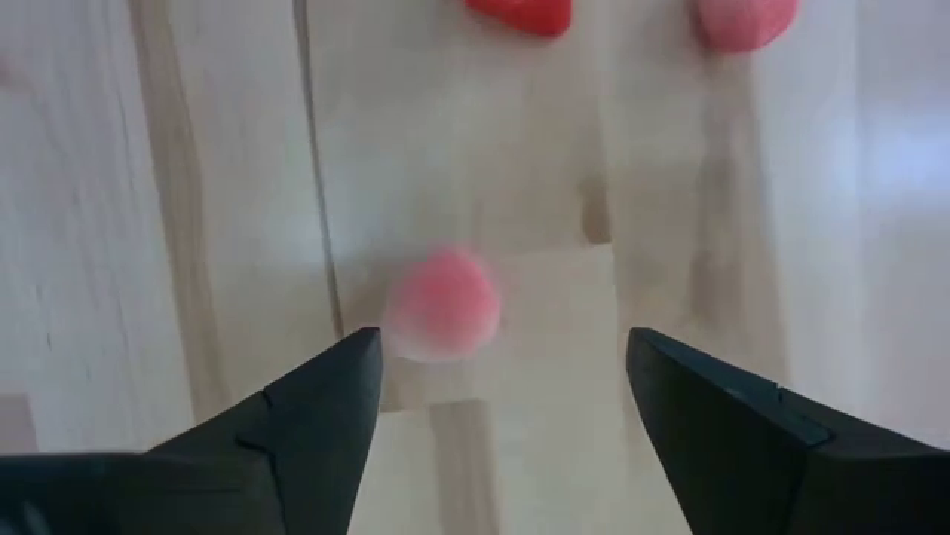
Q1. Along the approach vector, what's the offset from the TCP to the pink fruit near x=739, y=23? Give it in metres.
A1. about 0.055 m

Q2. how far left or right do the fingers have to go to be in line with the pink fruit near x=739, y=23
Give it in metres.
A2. right: 0.064 m

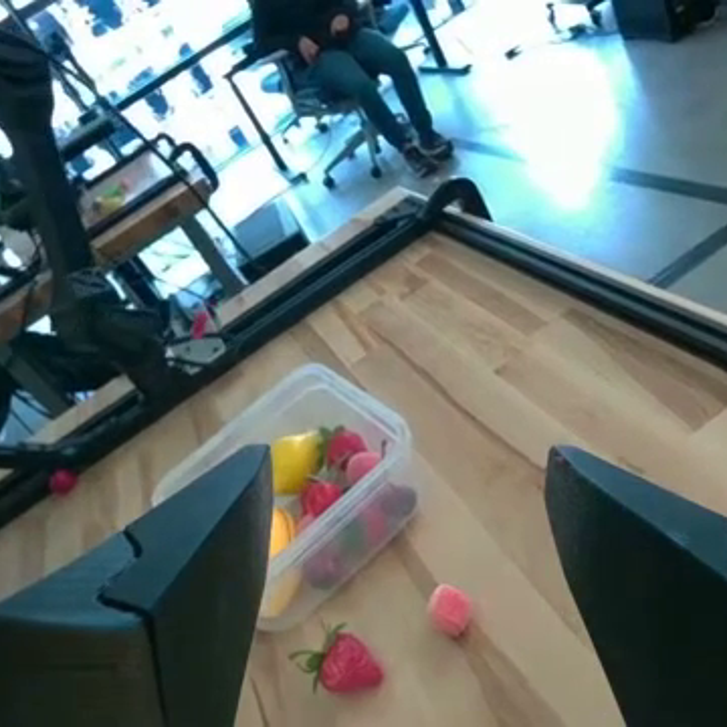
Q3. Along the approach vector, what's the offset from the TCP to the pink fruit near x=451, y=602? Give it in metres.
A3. about 0.201 m

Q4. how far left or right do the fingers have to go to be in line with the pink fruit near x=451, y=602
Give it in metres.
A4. right: 0.038 m

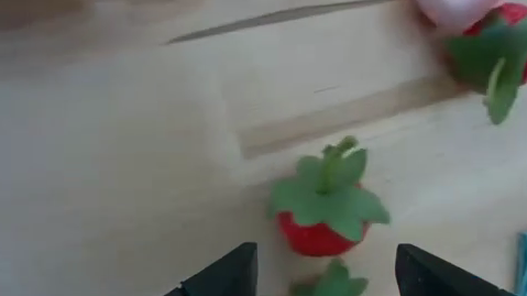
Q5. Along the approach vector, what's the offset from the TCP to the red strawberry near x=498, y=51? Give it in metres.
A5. about 0.044 m

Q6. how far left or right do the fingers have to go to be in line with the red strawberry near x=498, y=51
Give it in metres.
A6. right: 0.065 m

